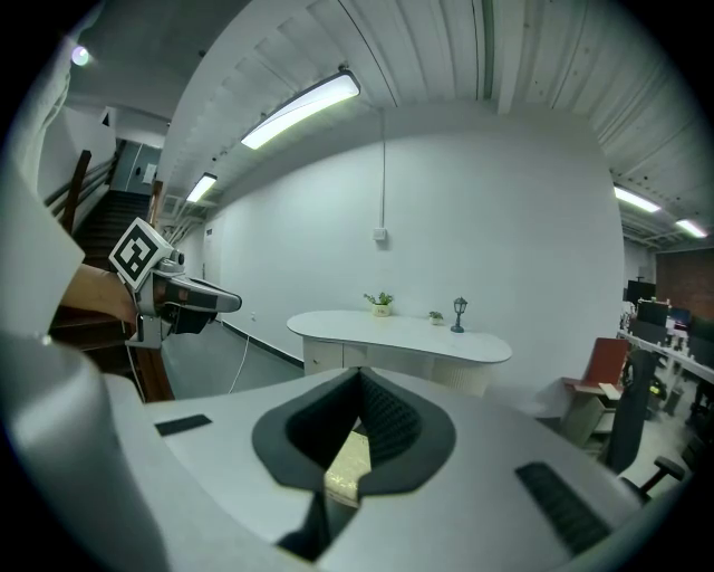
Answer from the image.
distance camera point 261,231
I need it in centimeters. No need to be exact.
The depth is 198 cm.
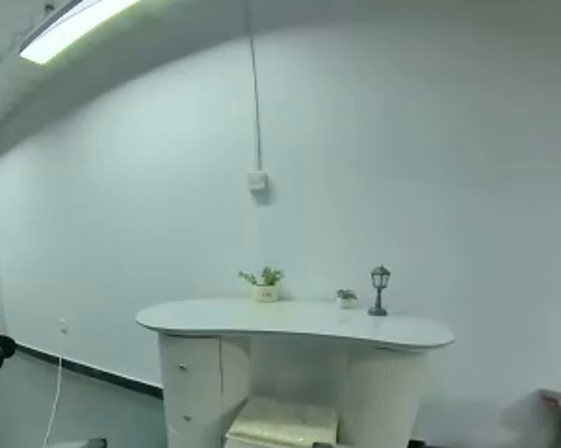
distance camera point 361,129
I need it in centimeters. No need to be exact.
The depth is 144 cm.
